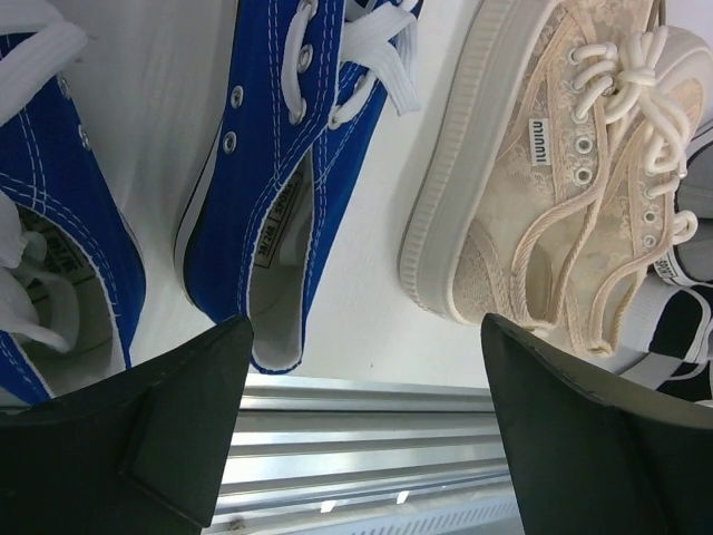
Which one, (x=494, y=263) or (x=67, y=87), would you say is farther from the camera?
(x=494, y=263)

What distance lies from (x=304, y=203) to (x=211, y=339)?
0.084 metres

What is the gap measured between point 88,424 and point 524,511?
9.9cm

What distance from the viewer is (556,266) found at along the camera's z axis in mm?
264

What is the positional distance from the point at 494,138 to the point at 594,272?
12.2 cm

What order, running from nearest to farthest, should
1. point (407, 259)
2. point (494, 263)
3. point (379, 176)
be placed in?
point (494, 263) → point (379, 176) → point (407, 259)

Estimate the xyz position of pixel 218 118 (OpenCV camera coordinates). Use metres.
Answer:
(-0.066, -0.069, 0.199)

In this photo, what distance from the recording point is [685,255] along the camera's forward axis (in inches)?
15.85

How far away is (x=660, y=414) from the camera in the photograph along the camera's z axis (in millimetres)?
64

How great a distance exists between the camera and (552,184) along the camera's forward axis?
22.1cm

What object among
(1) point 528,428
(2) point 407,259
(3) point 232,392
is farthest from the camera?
(2) point 407,259

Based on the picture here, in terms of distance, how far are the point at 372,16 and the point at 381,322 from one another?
0.194 meters

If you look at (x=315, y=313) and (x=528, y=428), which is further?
(x=315, y=313)

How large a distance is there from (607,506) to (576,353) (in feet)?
0.837

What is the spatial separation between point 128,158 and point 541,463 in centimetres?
19.1

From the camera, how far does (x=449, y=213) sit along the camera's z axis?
0.835 ft

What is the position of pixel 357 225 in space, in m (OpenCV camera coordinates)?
(-0.003, -0.025, 0.259)

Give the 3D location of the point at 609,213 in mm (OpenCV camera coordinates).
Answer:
(164, -36, 285)

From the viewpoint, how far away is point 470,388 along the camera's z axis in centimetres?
38.3

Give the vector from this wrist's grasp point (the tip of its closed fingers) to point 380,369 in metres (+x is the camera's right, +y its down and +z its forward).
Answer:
(0.012, 0.054, 0.165)

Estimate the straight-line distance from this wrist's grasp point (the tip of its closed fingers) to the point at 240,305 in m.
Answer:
0.048

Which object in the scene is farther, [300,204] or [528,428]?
[300,204]

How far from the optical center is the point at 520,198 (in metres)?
0.227

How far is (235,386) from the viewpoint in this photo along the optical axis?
12.9cm

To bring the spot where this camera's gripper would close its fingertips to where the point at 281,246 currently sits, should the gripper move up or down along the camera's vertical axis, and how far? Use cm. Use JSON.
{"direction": "up", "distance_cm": 2.9}

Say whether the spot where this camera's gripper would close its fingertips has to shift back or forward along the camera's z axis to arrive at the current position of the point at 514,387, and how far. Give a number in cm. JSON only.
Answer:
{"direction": "back", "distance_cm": 3.6}

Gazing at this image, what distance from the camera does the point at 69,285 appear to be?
16.7cm
